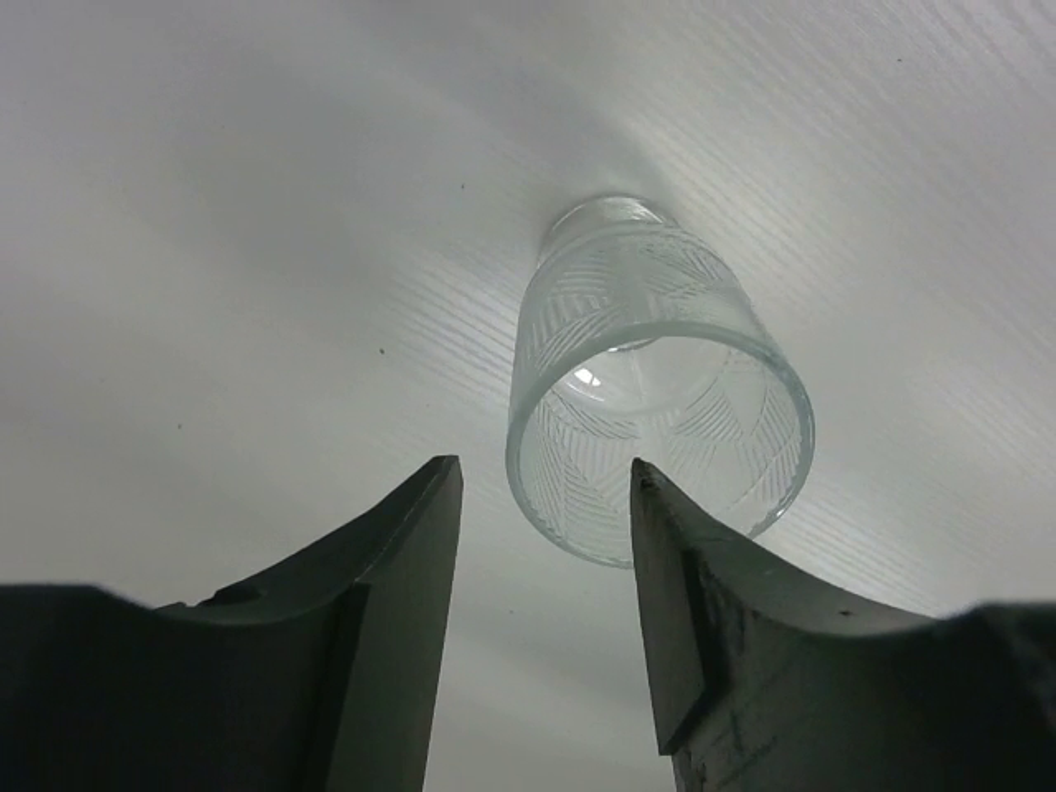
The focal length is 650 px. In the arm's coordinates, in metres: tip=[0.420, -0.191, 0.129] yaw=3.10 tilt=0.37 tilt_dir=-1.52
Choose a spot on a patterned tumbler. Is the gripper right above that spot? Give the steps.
Patterned tumbler: at (660, 398)
Spot straight below the gripper: (553, 309)
Error right in the image ≈ 0.044 m
Error up in the image ≈ -0.038 m
Image right, in the arm's axes = (cos(yaw), sin(yaw)) = (cos(3.10), sin(3.10)) = (-0.999, 0.042)
Image up, in the arm's axes = (-sin(yaw), cos(yaw)) = (-0.042, -0.999)
Move = error right × image right + error up × image up = 0.044 × (-0.999, 0.042) + (-0.038) × (-0.042, -0.999) = (-0.042, 0.040) m
New position = tip + move = (0.420, -0.191) + (-0.042, 0.040) = (0.378, -0.151) m
Distance to move = √((-0.042)² + 0.040²) = 0.058 m
Lined up (within 0.02 m)? 0.058 ≥ 0.02, so no
